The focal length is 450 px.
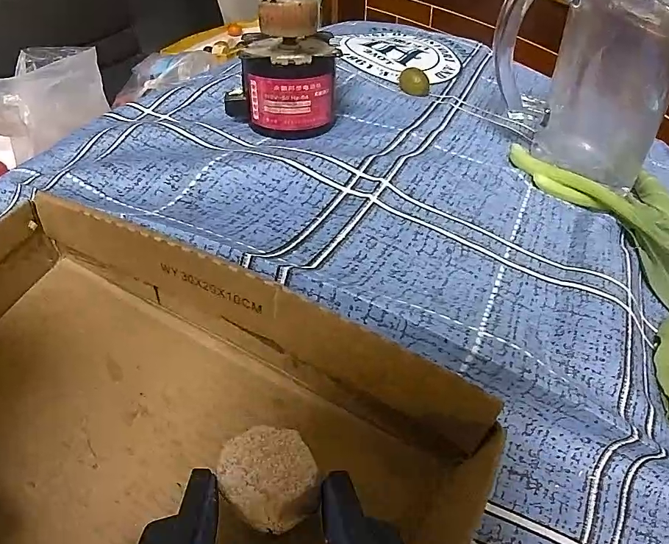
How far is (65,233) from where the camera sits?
170 mm

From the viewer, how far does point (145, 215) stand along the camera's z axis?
207 mm

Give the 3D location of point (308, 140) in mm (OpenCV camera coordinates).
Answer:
(-14, -82, 273)

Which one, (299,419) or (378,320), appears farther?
(378,320)

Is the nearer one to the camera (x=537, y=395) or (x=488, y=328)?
(x=537, y=395)

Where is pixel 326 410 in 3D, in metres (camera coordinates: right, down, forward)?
(-0.002, 0.046, 0.146)

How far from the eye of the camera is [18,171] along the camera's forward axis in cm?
23.3

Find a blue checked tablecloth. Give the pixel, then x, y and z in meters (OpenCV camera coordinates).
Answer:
(420, 241), at (0.041, -0.015, 0.213)

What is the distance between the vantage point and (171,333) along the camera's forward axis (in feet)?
0.53

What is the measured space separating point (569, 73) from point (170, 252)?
0.840 ft

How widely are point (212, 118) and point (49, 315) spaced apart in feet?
0.58

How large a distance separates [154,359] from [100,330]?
0.097 ft

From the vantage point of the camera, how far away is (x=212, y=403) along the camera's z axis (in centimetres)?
14.3

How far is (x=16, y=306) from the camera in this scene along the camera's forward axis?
0.17 m

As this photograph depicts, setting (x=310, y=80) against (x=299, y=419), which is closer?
(x=299, y=419)

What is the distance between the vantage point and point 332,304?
178mm

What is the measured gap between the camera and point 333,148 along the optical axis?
0.27 m

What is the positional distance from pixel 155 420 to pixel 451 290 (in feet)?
0.43

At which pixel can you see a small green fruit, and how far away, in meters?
[414,80], 0.333 meters

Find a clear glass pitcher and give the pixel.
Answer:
(611, 86)
